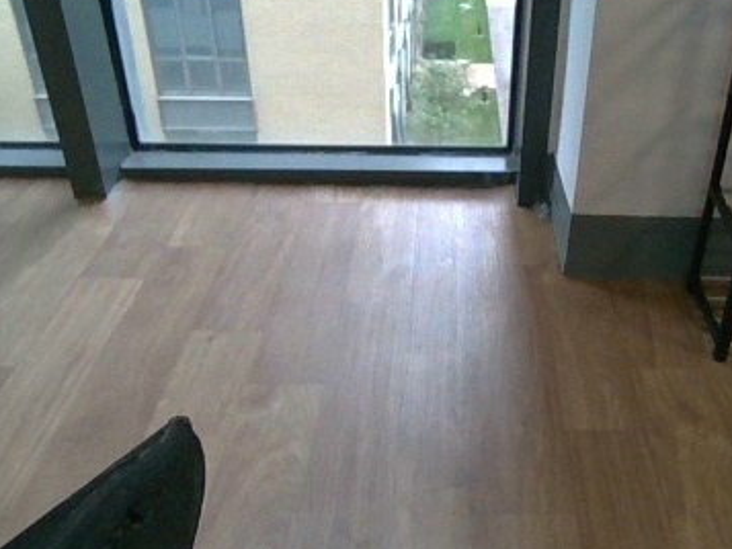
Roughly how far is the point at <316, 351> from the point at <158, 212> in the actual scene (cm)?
49.9 cm.
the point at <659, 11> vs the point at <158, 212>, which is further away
The point at <158, 212>.
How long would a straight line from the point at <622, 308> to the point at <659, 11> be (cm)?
39.0 cm.
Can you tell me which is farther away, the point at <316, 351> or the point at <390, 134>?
The point at <390, 134>.
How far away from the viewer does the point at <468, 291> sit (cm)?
113.8 cm.
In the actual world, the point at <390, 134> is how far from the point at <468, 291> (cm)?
45.6 cm.
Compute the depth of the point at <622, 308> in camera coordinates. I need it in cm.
107.9 cm.
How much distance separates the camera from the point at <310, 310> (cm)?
112.7 cm.
